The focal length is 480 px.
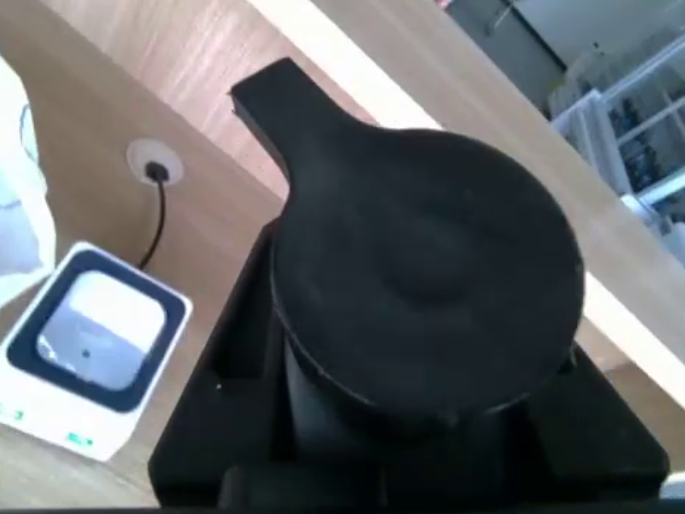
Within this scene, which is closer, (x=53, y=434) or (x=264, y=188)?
(x=53, y=434)

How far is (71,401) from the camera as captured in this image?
23.8 cm

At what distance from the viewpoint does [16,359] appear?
22.6 centimetres

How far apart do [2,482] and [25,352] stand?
7.9 centimetres

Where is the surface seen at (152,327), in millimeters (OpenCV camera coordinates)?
(-110, 41, 272)

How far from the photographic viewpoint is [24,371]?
22.7cm

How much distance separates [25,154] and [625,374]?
2.117 feet

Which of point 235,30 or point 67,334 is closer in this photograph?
point 67,334

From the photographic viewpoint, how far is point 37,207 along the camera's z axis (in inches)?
10.62

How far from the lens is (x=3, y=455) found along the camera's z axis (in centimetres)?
25.1

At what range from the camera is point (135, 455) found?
0.296m

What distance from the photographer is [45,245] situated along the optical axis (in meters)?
0.262

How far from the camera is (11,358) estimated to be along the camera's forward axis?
0.226 m

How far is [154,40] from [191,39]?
0.045 meters

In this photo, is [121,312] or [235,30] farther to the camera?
[235,30]

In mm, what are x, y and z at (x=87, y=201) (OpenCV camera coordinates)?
(-215, -47, 393)

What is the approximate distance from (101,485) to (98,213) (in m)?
0.218

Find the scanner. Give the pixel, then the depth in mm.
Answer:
(93, 340), 248 mm
